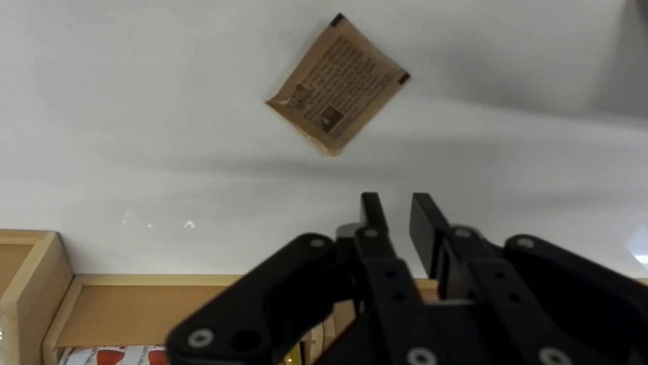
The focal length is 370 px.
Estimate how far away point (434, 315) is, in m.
0.089
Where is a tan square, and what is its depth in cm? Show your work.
Pixel: (336, 86)
Endpoints: (298, 131), (374, 45)
Span in the image = √((374 - 298)² + (131 - 45)²) = 115 px
True span ≈ 5.9 cm
Distance from the camera = focal length · true span / span in the image = 370 · 5.9 / 115 = 19.0 cm
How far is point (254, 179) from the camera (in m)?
0.222
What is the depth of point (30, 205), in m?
0.213
